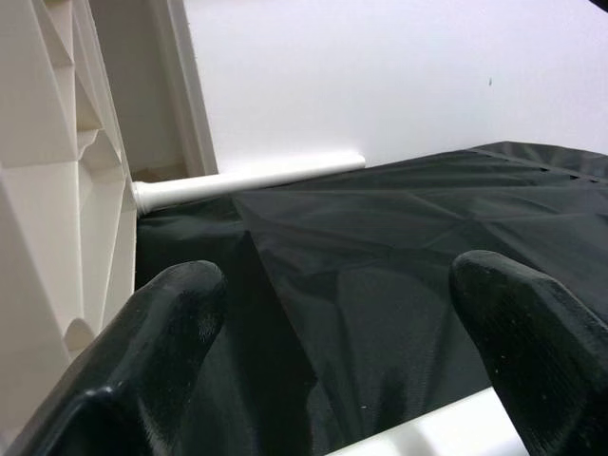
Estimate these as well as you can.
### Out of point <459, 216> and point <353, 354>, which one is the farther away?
Point <459, 216>

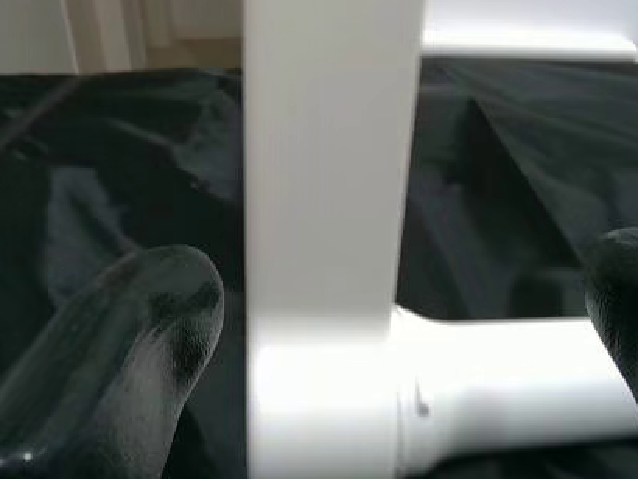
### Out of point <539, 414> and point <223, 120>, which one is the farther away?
Point <223, 120>

